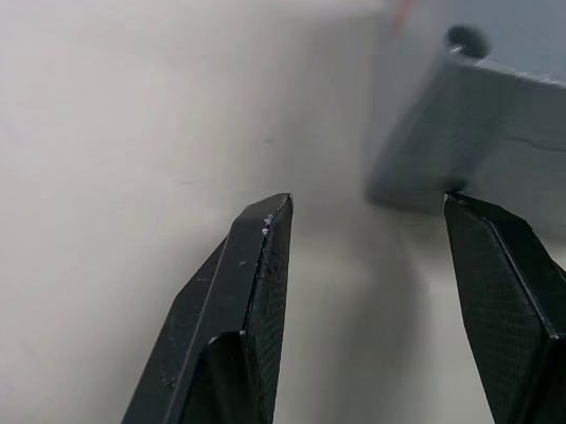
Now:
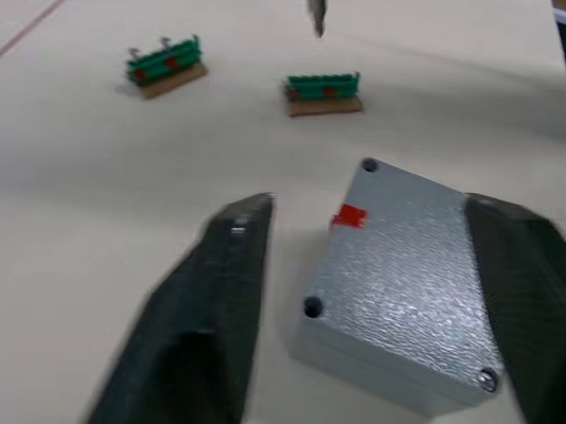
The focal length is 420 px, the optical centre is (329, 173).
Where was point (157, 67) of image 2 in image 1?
out of view
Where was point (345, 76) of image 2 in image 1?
out of view
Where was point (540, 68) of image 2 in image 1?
out of view
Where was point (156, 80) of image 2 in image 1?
out of view
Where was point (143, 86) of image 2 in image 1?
out of view
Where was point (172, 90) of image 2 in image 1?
out of view
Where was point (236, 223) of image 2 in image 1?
on the gripper
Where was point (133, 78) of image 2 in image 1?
out of view
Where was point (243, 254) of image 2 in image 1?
on the gripper
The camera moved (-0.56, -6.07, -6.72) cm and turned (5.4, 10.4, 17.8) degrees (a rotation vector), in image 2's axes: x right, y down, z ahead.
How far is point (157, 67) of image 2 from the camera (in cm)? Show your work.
In image 1: out of view, so can't triangulate
Estimated depth ≈ 24.1 cm
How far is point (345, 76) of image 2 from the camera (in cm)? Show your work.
In image 1: out of view, so can't triangulate
Estimated depth ≈ 25.1 cm
